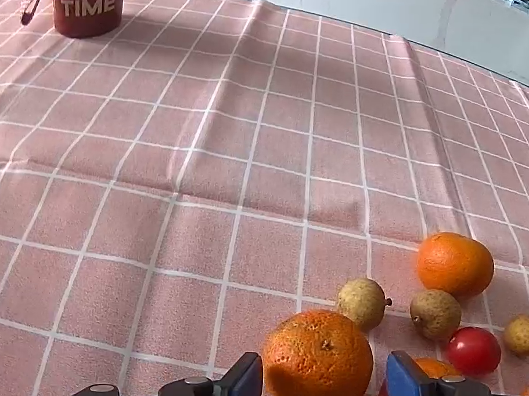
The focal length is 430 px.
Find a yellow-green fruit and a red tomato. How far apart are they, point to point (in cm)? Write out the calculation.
Yellow-green fruit: at (362, 299), depth ~ 20.3 cm
Red tomato: at (474, 351), depth ~ 20.4 cm
Gap in the image plane ~ 6.3 cm
Depth gap = 20.4 - 20.3 = 0.1 cm
Distance = sqrt(gap in the image plane**2 + depth gap**2) = sqrt(6.3**2 + 0.1**2) = 6.3 cm
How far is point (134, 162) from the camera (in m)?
0.24
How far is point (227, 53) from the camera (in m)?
0.35
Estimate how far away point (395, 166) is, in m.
0.31
